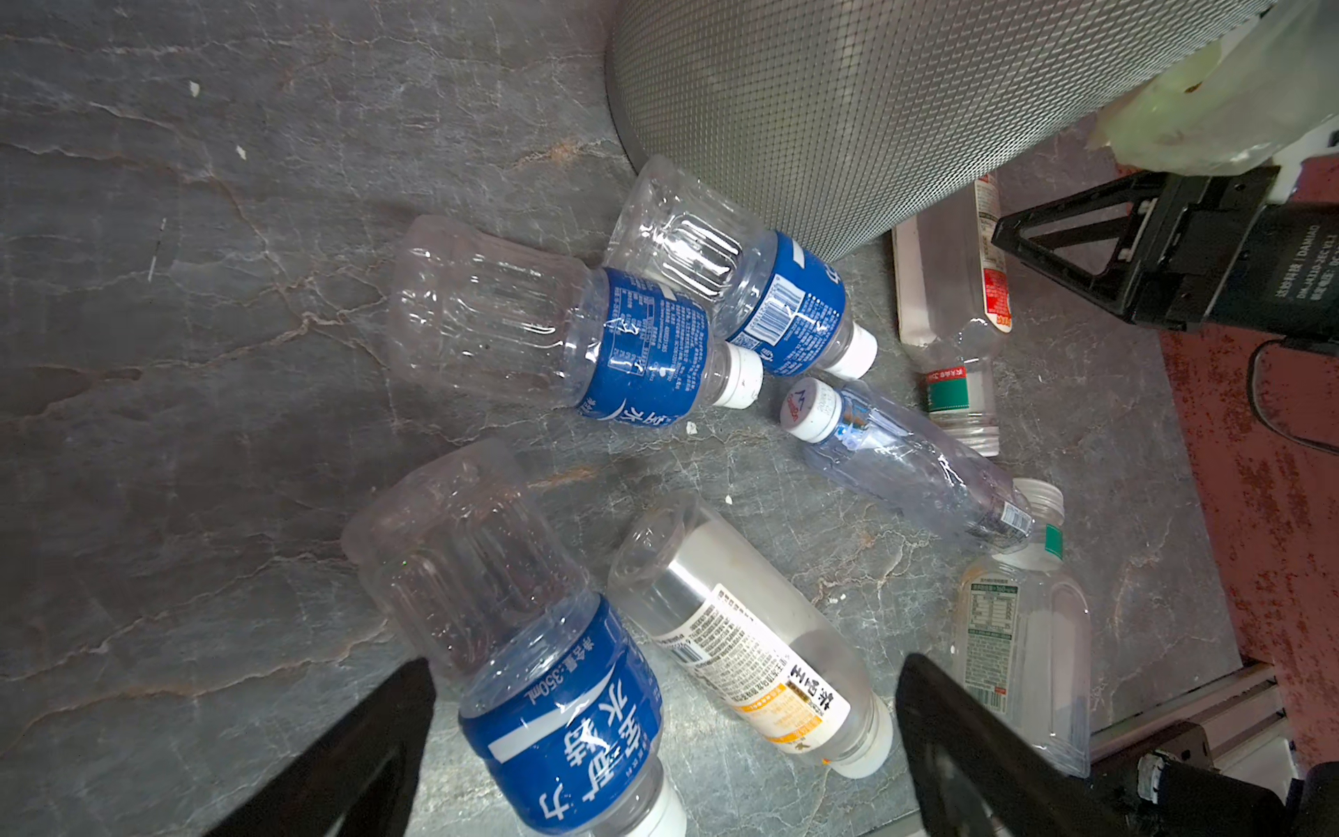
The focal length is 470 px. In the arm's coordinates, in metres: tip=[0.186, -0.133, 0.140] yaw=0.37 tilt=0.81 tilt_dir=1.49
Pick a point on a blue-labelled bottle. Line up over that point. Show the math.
Blue-labelled bottle: pixel (558, 710)
Going straight down, the gripper lands at: (568, 627)
Offset right in the picture ~ -0.003 m
Offset up in the picture ~ -0.022 m
Picture right, in the arm's axes = (cos(yaw), sin(yaw)) = (cos(0.37), sin(0.37)) = (0.932, 0.362)
Picture up, in the arm's axes = (-sin(yaw), cos(yaw)) = (-0.362, 0.932)
Move = offset right * picture right + offset up * picture up = -0.003 * (0.932, 0.362) + (-0.022) * (-0.362, 0.932) = (0.005, -0.022) m
Target = tip + move = (0.186, -0.133) + (0.005, -0.022) = (0.191, -0.155) m
Length of the move = sqrt(0.005**2 + (-0.022)**2) = 0.023 m
Lined up to begin with (within 0.02 m)? 0.023 >= 0.02, so no
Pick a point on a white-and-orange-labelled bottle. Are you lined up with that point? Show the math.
White-and-orange-labelled bottle: pixel (754, 667)
Going straight down, the gripper lands at: (568, 627)
Offset right in the picture ~ 0.080 m
Offset up in the picture ~ -0.021 m
Picture right, in the arm's axes = (cos(yaw), sin(yaw)) = (cos(0.37), sin(0.37)) = (0.932, 0.362)
Picture up, in the arm's axes = (-sin(yaw), cos(yaw)) = (-0.362, 0.932)
Move = offset right * picture right + offset up * picture up = 0.080 * (0.932, 0.362) + (-0.021) * (-0.362, 0.932) = (0.082, 0.009) m
Target = tip + move = (0.186, -0.133) + (0.082, 0.009) = (0.268, -0.124) m
Length of the move = sqrt(0.082**2 + 0.009**2) = 0.082 m
Lined up (within 0.02 m)? 0.082 >= 0.02, so no
